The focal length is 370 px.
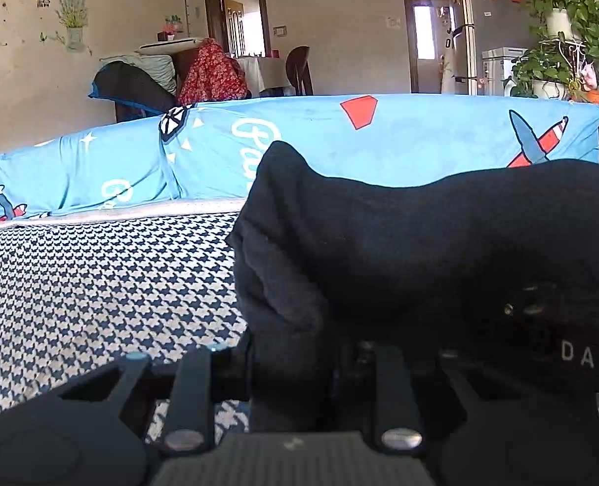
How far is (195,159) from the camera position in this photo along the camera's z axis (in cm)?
62.2

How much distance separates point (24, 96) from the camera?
1534 mm

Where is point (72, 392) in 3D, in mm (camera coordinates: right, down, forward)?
(-54, 36, 71)

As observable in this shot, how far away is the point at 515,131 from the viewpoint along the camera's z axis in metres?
0.54

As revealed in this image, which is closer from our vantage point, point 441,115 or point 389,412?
point 389,412

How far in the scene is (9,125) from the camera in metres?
1.47

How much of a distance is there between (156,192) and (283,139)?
25.6 cm

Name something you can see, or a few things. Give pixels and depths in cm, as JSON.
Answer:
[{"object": "houndstooth sofa seat", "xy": [61, 288], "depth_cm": 43.8}, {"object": "blue patterned cover", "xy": [408, 141], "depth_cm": 57.0}]

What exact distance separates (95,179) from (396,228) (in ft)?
2.24

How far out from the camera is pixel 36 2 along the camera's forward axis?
1429mm

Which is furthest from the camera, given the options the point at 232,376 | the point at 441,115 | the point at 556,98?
the point at 556,98

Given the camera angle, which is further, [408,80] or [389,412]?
[408,80]

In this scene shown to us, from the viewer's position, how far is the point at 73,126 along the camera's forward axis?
6.368ft

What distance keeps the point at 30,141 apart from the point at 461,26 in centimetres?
282.2

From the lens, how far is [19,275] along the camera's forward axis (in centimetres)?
48.1

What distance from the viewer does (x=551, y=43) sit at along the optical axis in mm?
1193

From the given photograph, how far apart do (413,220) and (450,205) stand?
2.1cm

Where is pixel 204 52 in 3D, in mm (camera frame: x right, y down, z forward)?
(-533, -1082, 1842)
